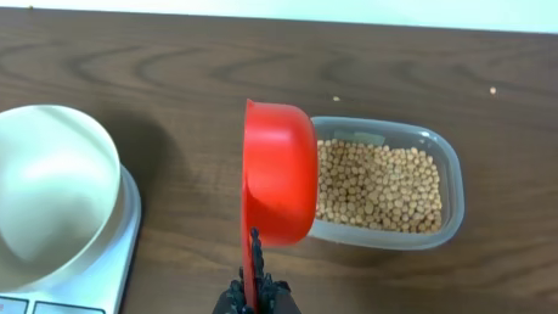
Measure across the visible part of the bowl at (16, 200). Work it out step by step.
Actual size ≈ 16.0 cm
Edges: (15, 108), (15, 291)
Size in pixels = 291 − 108 = 183 px
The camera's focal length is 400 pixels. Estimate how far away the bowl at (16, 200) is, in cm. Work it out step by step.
Depth = focal length × actual size / size in pixels = 400 × 16.0 / 183 = 35.0 cm
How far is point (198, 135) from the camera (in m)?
0.458
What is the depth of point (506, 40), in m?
0.516
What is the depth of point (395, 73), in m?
0.493
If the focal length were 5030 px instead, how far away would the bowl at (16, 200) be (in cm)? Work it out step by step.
Depth = focal length × actual size / size in pixels = 5030 × 16.0 / 183 = 439.8 cm
